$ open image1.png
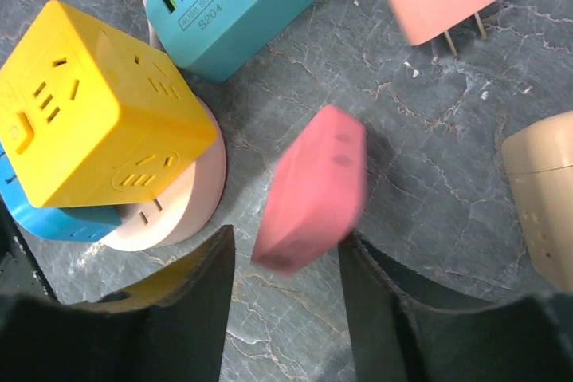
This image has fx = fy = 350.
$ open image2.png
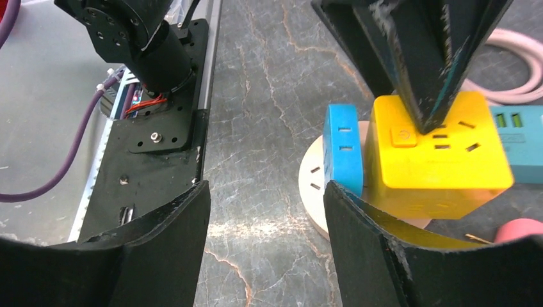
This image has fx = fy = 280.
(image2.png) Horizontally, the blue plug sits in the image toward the right.
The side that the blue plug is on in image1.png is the left.
